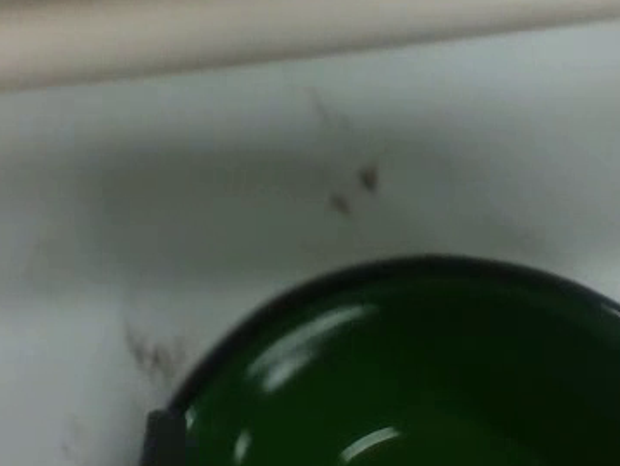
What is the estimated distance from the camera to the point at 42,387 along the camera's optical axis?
332mm

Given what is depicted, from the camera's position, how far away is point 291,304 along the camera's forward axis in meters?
0.26

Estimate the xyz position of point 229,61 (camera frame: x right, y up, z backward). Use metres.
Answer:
(-0.017, 0.037, -0.225)

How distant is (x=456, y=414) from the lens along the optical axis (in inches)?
11.49

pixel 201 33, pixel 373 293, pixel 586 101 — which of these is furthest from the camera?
pixel 586 101

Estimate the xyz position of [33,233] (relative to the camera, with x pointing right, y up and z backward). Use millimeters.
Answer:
(-92, 0, -343)

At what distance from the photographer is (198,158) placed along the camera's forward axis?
0.34m

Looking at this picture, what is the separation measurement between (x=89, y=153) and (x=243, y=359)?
0.12 meters

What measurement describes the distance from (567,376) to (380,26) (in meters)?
0.11

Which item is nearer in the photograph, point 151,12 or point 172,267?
point 151,12

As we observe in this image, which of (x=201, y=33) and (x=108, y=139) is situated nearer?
(x=201, y=33)

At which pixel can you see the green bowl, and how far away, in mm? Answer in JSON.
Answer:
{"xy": [466, 425], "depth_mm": 292}

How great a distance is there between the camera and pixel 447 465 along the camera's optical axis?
29.5 centimetres

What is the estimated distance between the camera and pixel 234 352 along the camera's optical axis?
0.859 ft

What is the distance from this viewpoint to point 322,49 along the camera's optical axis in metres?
0.22

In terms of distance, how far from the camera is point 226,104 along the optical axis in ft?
1.13

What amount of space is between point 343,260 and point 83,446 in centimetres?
10.1

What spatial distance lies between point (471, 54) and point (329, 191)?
0.205ft
